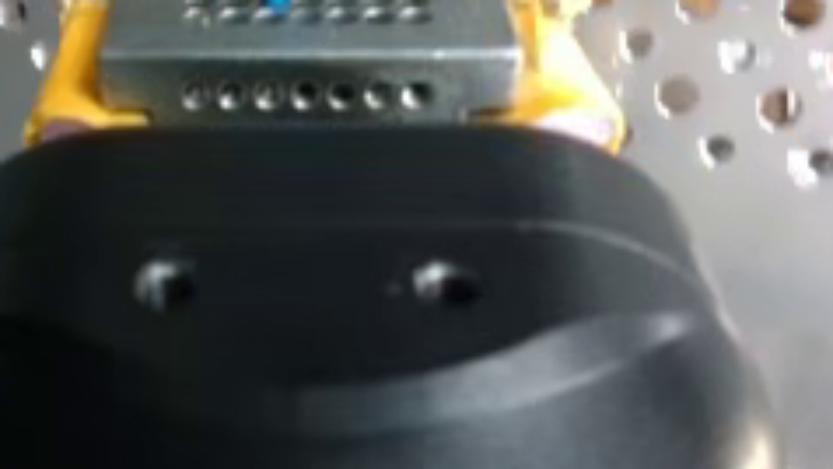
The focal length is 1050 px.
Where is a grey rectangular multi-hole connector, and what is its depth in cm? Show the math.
Pixel: (386, 47)
Edge pixels: (106, 42), (515, 38)
Apparent size = √((515 − 106)² + (42 − 38)²) = 409 px
Actual size ≈ 4.7 cm
Distance = focal length × actual size ÷ apparent size = 1050 × 4.7 ÷ 409 = 12.1 cm
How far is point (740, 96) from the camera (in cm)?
21.8
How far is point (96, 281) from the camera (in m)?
0.077
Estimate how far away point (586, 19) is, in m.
0.224
